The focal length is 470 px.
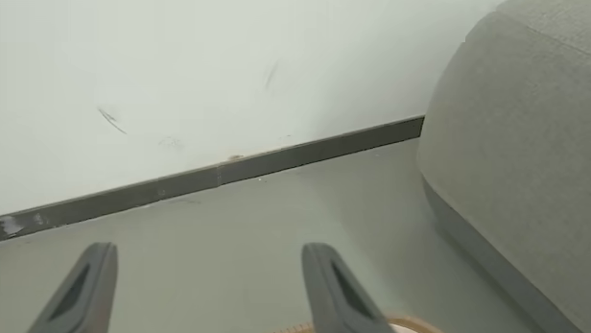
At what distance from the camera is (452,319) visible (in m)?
0.648

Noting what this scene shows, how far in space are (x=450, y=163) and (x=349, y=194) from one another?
0.823 feet

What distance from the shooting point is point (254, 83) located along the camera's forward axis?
2.588ft

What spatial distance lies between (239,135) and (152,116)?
0.532 ft

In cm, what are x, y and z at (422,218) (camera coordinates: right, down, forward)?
(21.0, 8.8, 81.6)

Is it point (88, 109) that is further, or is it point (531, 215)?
point (88, 109)

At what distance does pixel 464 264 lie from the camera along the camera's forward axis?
73.2cm

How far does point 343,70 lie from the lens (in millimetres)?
845

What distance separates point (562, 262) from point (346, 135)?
1.616ft

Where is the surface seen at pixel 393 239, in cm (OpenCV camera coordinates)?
(15.6, 11.8, 77.1)

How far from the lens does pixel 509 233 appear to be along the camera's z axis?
0.562m

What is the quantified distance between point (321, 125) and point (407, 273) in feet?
1.047

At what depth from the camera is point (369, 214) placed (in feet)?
2.691

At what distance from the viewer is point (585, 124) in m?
0.472

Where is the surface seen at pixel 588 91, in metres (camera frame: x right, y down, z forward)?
(0.266, -0.067, 0.474)

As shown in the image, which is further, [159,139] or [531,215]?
[159,139]

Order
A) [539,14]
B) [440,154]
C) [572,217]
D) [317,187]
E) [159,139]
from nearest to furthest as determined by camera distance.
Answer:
[572,217] < [539,14] < [440,154] < [159,139] < [317,187]

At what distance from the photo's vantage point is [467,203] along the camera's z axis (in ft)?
2.037

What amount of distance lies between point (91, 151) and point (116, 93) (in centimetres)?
10.9

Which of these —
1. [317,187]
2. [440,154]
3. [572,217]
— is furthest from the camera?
[317,187]

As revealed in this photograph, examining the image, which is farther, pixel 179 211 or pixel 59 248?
pixel 179 211

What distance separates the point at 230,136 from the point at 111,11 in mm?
286

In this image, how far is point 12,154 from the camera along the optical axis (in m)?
0.676
